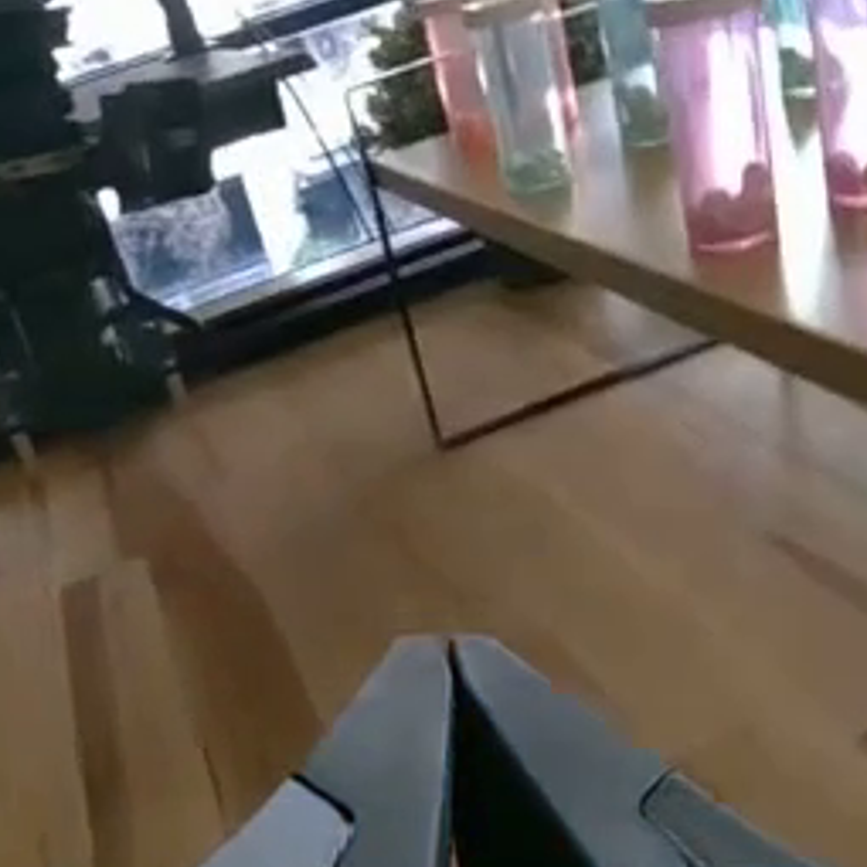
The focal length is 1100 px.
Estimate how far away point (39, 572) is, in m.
0.559
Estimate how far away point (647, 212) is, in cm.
31.6
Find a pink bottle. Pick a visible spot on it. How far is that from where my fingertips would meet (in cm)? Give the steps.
Where the fingertips would meet: at (462, 675), depth ~ 10.9 cm
Pink bottle: at (708, 8), depth ~ 24.4 cm
Ahead = object depth - fingertip depth = 24.4 - 10.9 = 13.5 cm
Right of the fingertips ~ 6.8 cm
Down from the fingertips ~ -12.5 cm
Straight-line distance = sqrt(ahead**2 + right**2 + down**2) = sqrt(13.5**2 + 6.8**2 + (-12.5)**2) = 19.6 cm
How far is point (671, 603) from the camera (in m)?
0.398
